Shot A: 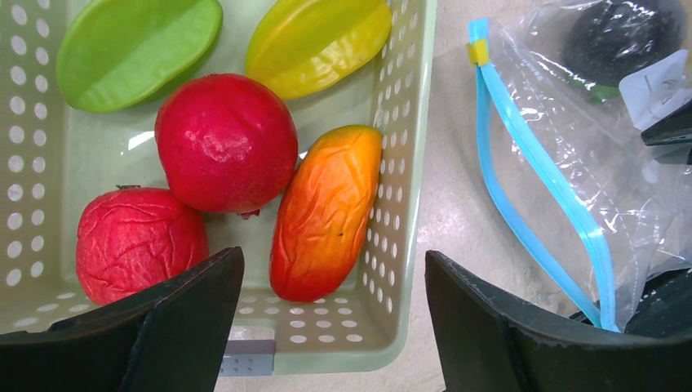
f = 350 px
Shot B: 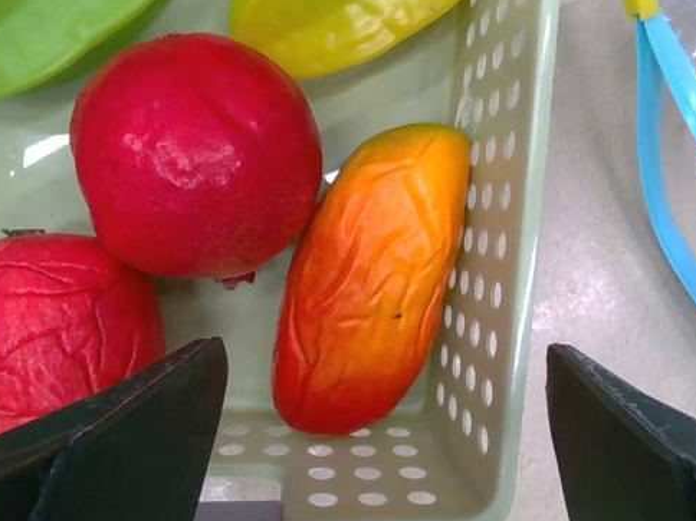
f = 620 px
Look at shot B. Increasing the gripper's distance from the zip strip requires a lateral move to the left.
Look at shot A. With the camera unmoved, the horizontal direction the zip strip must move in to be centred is left.
